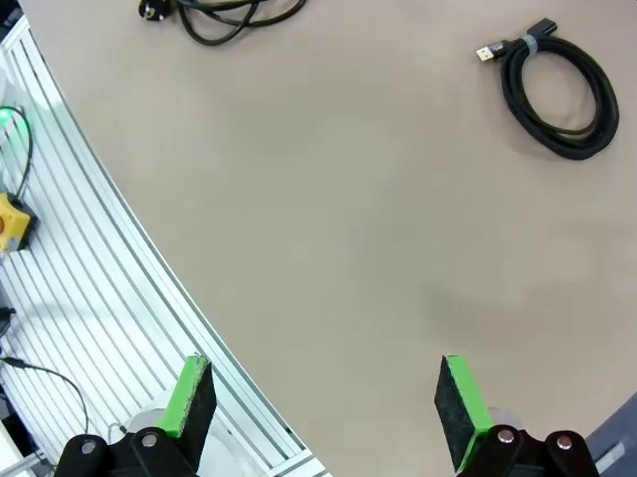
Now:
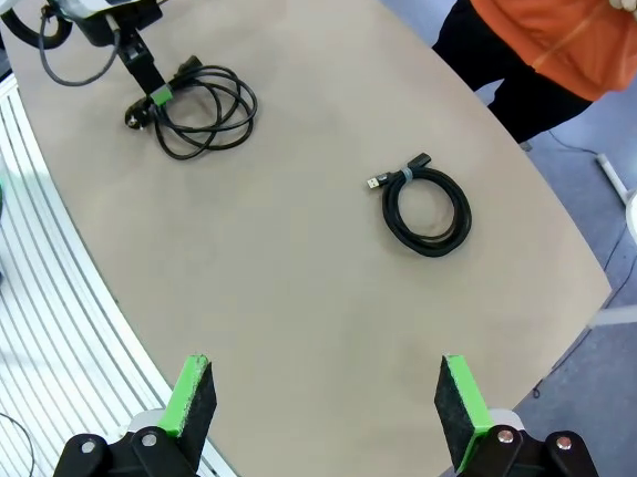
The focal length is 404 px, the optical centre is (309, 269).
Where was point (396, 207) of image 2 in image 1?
[520, 87]
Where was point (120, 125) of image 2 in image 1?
[134, 18]
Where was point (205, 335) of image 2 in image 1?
[263, 276]
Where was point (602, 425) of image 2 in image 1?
out of view
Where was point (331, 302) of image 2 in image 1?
[438, 223]
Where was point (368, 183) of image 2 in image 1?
[478, 54]
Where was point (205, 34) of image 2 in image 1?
out of view
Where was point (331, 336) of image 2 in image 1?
[439, 272]
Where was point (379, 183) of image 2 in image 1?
[493, 54]
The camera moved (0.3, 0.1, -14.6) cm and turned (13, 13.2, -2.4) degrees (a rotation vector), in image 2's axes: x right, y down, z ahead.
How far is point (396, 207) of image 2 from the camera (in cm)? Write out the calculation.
Same point in image 1: (520, 87)
Lens distortion: too large to triangulate
Depth by eye ≈ 50.1 cm
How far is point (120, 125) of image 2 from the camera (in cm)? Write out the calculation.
Same point in image 1: (134, 18)
Lens distortion: too large to triangulate
Depth by eye ≈ 51.7 cm
